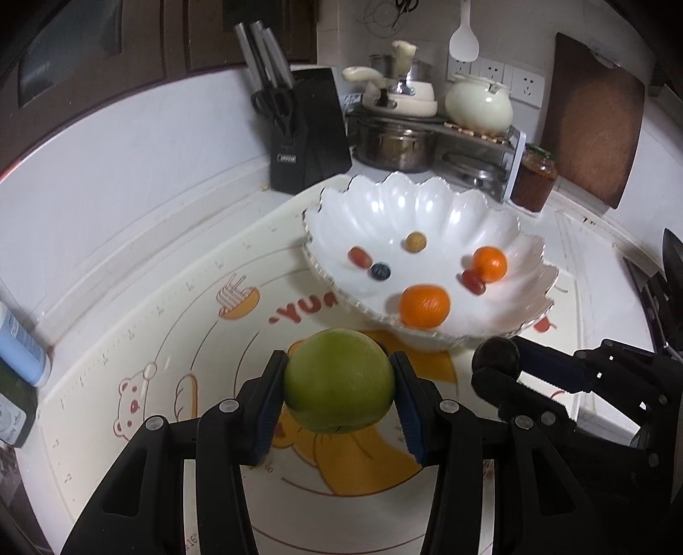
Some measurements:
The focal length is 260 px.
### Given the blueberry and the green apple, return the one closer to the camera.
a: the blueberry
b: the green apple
b

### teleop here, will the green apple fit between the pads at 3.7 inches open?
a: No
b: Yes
b

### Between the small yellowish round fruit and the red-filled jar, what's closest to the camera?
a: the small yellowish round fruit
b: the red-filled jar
a

